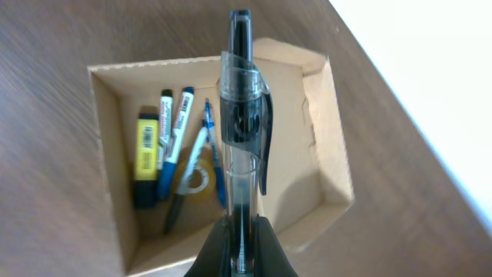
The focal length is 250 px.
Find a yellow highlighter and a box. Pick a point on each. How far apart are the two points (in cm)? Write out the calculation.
Yellow highlighter: pixel (147, 122), depth ≈ 30.9 cm
Box: pixel (308, 198), depth ≈ 31.2 cm
Gap across the image ≈ 22.2 cm
Depth gap = 31.2 - 30.9 = 0.3 cm
Distance = √(gap across the image² + depth gap²) = √(22.2² + 0.3²) = 22.2 cm
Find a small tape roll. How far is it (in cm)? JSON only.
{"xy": [201, 189], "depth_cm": 32.1}
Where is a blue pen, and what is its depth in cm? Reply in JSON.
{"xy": [209, 123], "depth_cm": 34.0}
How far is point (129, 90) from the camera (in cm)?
30.0
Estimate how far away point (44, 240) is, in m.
0.287
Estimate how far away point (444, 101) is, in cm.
37.4
